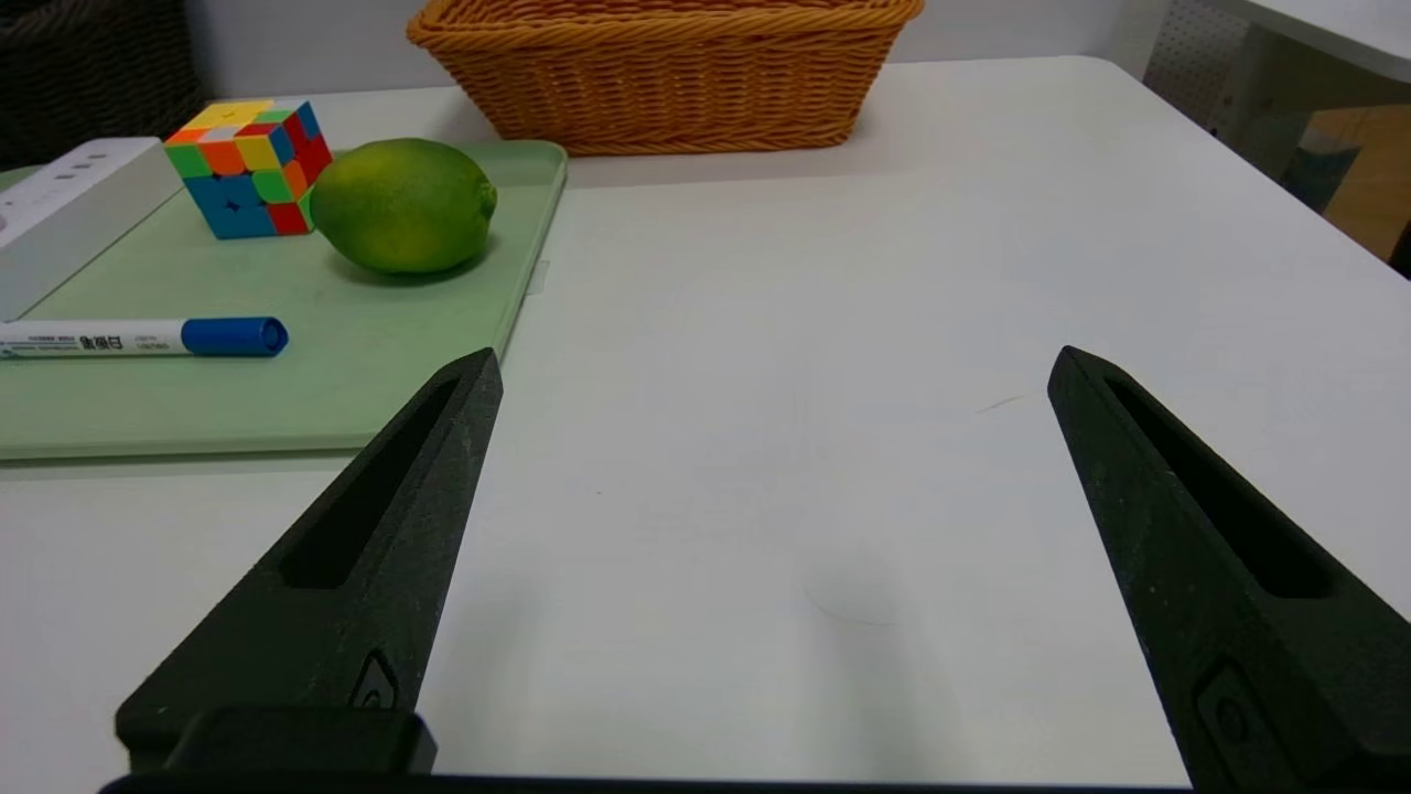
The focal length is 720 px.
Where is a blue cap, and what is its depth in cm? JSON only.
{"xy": [233, 334], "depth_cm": 30.3}
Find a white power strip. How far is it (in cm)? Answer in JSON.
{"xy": [75, 205], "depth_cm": 37.6}
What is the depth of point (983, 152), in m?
0.436
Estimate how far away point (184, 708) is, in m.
0.059
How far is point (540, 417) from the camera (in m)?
0.276
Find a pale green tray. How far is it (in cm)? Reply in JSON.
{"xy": [379, 326], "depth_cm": 32.4}
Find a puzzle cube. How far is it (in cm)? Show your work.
Position in the image: (247, 152)
Edges: (244, 102), (253, 236)
Size in pixels = √((253 − 244)² + (236 − 102)²) = 134 px
Real size ≈ 7.2 cm
Distance = focal length × real size / size in pixels = 720 × 7.2 / 134 = 38.7 cm
